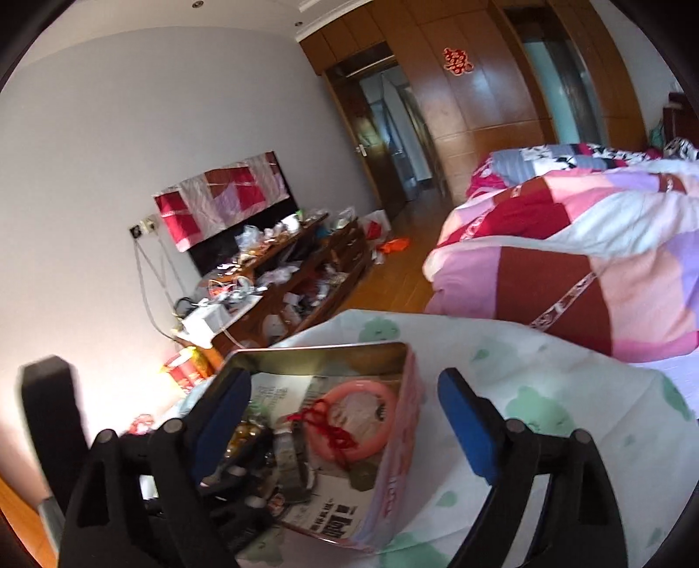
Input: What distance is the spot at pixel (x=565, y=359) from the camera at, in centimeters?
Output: It's roughly 14 cm from the lens.
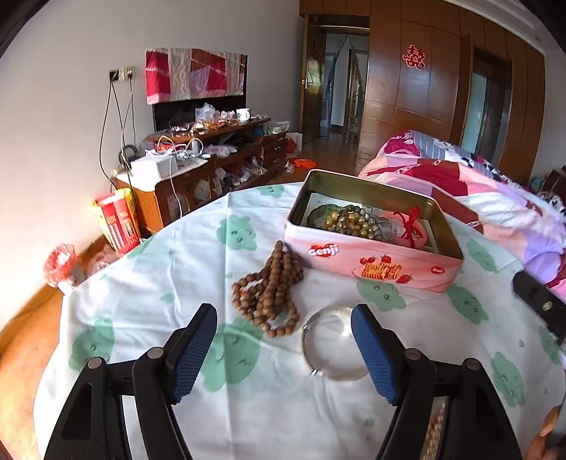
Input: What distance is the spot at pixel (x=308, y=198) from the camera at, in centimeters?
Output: It's roughly 33 cm from the lens.
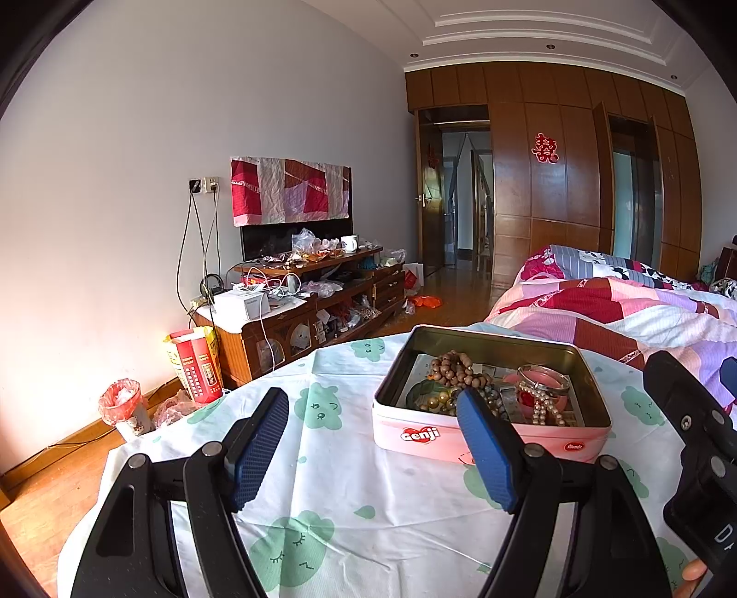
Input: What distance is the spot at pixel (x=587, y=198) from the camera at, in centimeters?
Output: It's roughly 196 cm from the lens.
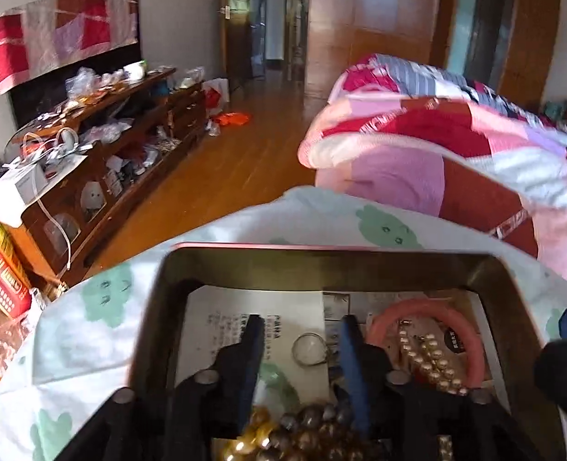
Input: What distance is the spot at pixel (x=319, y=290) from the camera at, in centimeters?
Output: It's roughly 17 cm from the lens.
